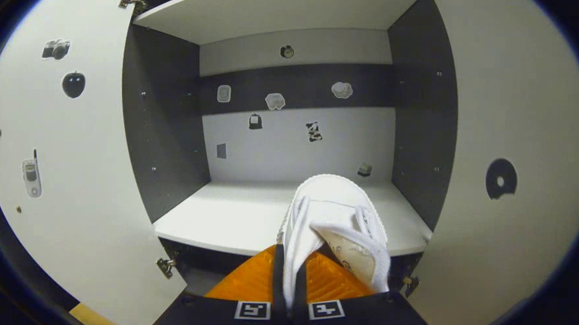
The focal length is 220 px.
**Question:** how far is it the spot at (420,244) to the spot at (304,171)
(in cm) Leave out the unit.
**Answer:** 34.4

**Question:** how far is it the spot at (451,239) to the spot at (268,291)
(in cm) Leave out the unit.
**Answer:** 23.3

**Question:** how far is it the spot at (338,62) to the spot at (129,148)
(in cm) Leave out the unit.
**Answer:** 47.8

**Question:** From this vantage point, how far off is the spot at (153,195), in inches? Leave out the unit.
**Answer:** 13.0

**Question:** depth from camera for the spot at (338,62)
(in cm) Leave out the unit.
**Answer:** 42.8

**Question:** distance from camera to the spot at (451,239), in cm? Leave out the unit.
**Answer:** 18.1

